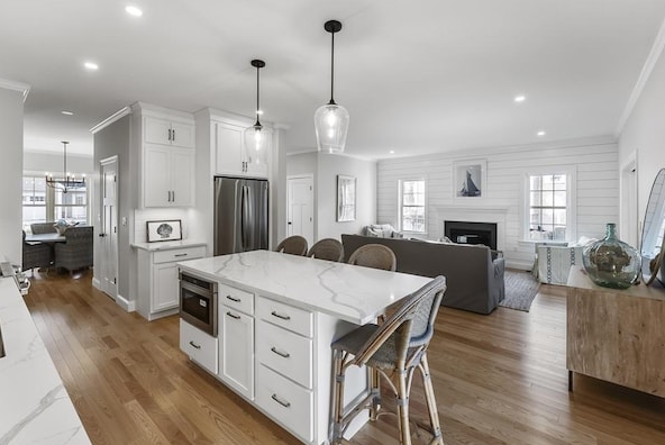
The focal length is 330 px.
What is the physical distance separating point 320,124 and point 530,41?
1805mm

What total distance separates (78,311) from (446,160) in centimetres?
751

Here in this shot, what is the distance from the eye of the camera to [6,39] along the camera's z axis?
8.26 feet

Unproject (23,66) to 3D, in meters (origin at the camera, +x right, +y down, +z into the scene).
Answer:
(-2.80, -1.40, 2.97)

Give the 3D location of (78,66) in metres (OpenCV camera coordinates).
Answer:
(-2.31, -1.41, 2.97)

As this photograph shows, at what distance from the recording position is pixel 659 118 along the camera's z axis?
2.72 meters

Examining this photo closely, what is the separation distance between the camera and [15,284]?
1883 mm

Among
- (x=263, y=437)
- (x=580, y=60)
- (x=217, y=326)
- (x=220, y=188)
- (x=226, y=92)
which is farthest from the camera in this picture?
(x=220, y=188)

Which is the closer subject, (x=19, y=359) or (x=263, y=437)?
(x=19, y=359)

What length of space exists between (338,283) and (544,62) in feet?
9.03

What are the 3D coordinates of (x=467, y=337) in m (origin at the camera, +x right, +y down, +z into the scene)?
(1.41, 1.21, 3.45)

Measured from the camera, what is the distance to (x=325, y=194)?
25.1 ft

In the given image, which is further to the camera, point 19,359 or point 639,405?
point 639,405

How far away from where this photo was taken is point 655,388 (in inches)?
83.7

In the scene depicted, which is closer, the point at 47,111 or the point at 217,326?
the point at 217,326

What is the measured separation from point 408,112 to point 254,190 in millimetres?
2402

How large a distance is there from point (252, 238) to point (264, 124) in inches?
67.3

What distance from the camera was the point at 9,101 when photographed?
3.35 metres

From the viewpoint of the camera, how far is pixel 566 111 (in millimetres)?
4521

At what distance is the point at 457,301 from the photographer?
4358 millimetres

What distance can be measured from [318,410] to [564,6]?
290cm

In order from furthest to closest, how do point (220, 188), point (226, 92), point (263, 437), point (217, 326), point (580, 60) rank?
point (220, 188) → point (226, 92) → point (580, 60) → point (217, 326) → point (263, 437)

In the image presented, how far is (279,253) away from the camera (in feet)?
11.1
